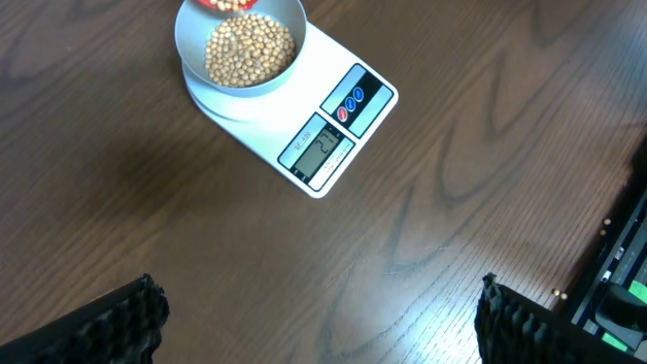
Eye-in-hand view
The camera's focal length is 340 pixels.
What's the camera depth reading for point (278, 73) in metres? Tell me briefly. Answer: It's roughly 0.331 meters from the lens.
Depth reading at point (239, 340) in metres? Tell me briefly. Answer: Roughly 0.336 meters.
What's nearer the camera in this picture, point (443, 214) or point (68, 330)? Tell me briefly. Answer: Point (68, 330) is nearer the lens.
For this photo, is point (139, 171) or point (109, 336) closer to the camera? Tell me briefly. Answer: point (109, 336)
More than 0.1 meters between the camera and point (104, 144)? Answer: Yes
